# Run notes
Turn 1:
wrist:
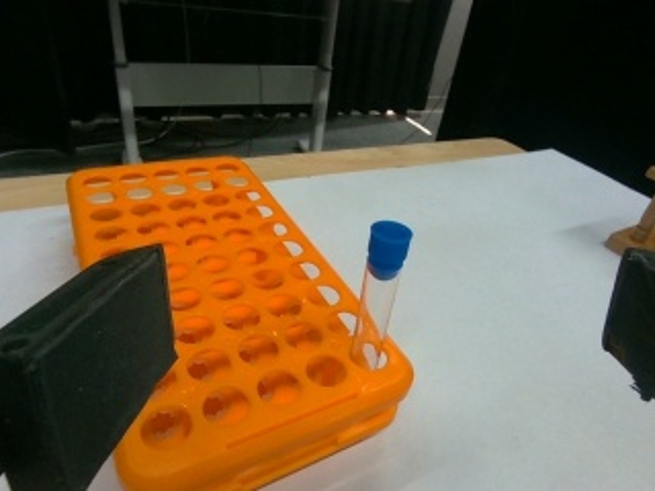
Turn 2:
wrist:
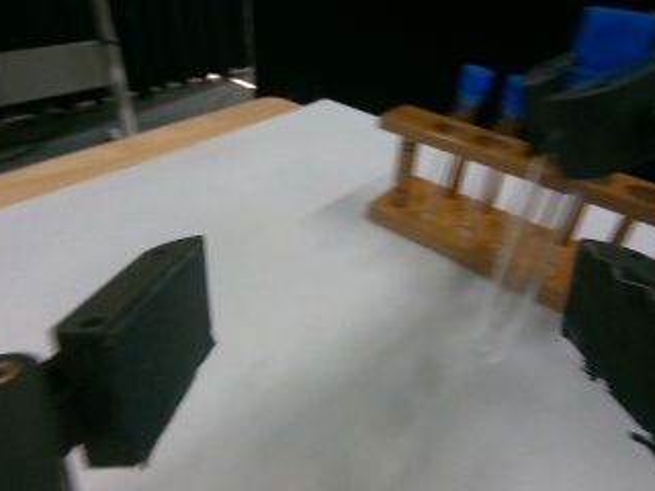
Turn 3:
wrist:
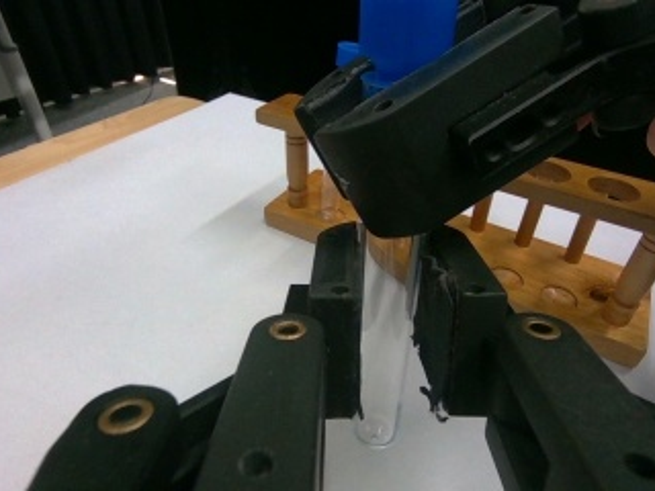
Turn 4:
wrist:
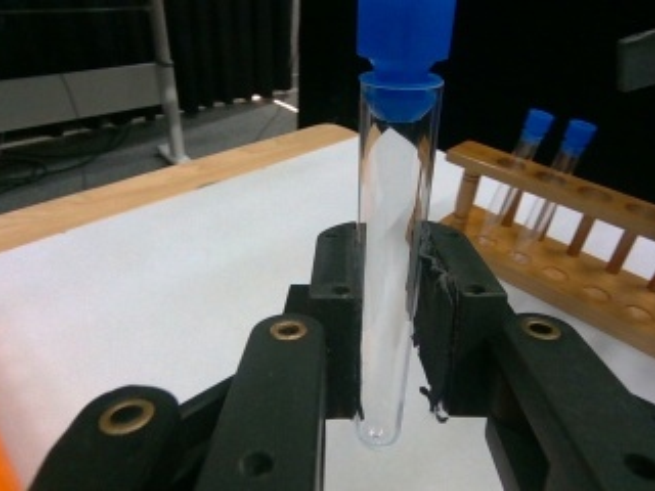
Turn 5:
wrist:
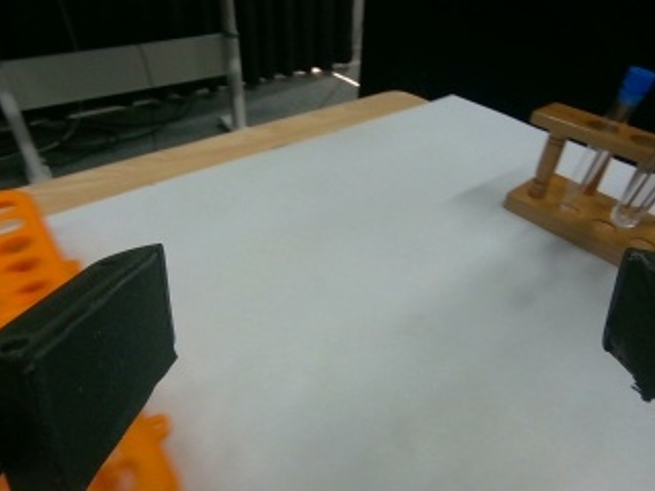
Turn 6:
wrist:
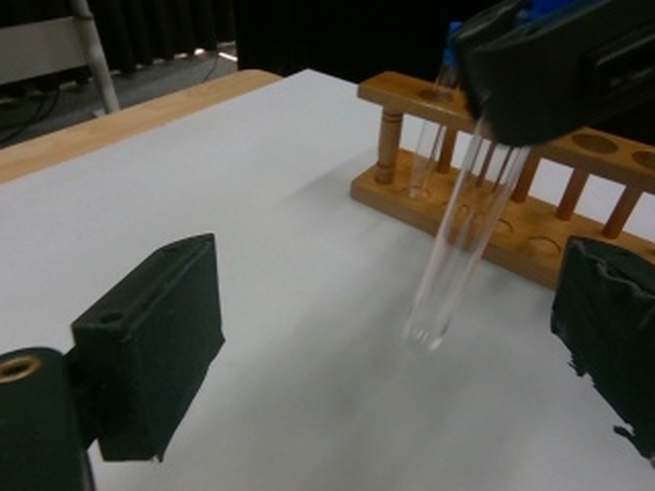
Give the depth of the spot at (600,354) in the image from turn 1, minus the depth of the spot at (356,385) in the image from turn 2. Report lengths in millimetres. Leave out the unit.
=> 64
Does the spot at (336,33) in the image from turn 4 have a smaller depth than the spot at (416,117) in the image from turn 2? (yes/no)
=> no
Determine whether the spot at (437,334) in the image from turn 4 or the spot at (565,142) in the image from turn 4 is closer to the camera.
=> spot at (437,334) in the image from turn 4
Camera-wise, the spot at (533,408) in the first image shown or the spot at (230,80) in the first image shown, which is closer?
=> spot at (533,408) in the first image shown
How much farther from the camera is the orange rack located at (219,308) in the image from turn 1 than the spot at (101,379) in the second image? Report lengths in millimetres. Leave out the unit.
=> 155
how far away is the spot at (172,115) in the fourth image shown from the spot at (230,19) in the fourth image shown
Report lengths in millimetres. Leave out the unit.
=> 757
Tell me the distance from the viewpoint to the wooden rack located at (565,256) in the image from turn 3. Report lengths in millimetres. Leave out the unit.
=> 276
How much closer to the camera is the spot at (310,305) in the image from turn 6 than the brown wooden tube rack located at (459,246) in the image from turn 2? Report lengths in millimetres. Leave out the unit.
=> 60
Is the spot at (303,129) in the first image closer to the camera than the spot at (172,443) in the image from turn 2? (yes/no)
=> no
